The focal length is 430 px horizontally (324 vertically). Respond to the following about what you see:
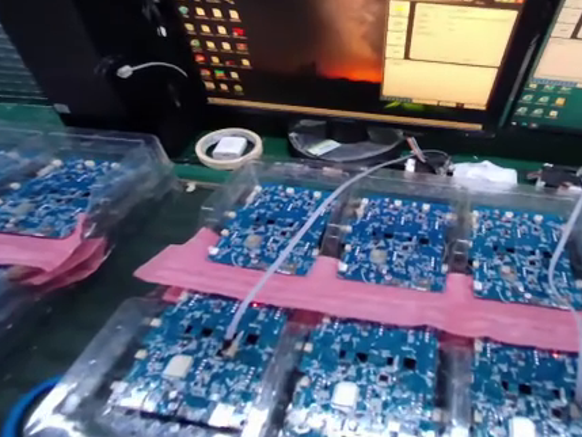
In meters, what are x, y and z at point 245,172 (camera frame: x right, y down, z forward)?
(-0.055, -0.076, 0.554)

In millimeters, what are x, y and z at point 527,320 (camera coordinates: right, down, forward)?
(215, 122, 405)

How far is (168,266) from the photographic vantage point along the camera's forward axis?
48.5 cm

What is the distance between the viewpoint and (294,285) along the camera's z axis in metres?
0.462

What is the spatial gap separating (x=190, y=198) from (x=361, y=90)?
305mm

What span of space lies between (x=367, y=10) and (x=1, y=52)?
65.5 centimetres

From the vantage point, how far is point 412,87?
52.1cm

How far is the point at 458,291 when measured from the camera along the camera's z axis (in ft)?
1.437

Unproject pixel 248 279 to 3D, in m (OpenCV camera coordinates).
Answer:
(-0.035, 0.070, 0.463)

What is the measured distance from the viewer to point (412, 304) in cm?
42.9

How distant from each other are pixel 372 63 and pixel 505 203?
0.939ft

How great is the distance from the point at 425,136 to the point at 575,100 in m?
0.267

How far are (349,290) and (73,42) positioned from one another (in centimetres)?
48.2

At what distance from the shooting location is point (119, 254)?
0.566m

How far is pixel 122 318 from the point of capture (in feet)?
1.421

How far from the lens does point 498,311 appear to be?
414mm

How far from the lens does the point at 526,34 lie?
39.7cm
